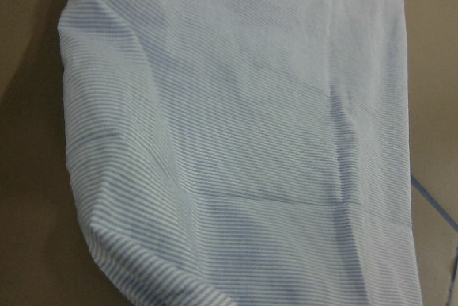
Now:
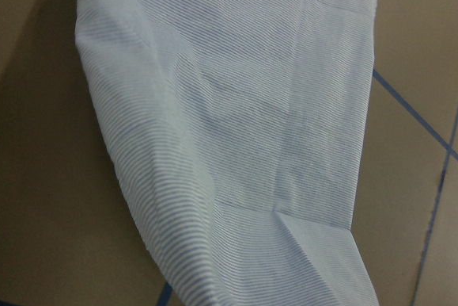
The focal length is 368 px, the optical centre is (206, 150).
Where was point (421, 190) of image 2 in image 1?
[435, 281]
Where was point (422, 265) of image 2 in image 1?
out of view
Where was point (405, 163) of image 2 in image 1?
[421, 253]
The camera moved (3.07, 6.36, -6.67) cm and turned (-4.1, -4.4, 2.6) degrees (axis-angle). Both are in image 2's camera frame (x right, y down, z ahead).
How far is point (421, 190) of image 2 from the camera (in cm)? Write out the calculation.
In image 1: (435, 281)
Lens distortion: small
Corrected for the turn = (435, 281) rotated by (4.1, 4.4, -2.6) degrees = (476, 247)
Shift in y = 247 - 190 = 57 px
Pixels from centre = 247 - 150 = 97 px
Depth = (focal length * move down - pixels from centre * move ahead) / shift = (368 * 6.36 - 97 * (-6.67)) / 57 = (2340.48 - (-646.99)) / 57 = 2987.47 / 57 = 52.4 cm
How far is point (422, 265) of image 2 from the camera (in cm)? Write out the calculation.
In image 1: out of view, so can't triangulate
Depth by eye: about 51.9 cm
